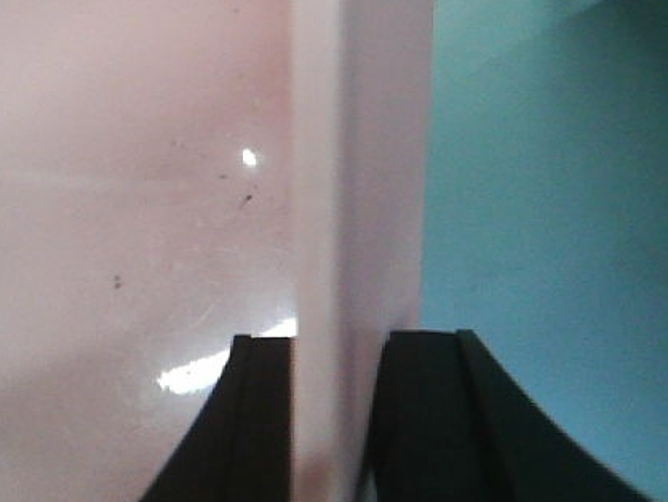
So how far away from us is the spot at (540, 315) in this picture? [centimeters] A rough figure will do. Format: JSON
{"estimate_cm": 108}
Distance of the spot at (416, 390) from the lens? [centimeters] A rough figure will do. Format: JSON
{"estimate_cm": 10}
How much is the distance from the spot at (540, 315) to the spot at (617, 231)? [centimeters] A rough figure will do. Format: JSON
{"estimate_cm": 15}
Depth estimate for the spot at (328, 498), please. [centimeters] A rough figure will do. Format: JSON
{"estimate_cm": 8}
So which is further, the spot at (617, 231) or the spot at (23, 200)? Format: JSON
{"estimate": "spot at (617, 231)"}
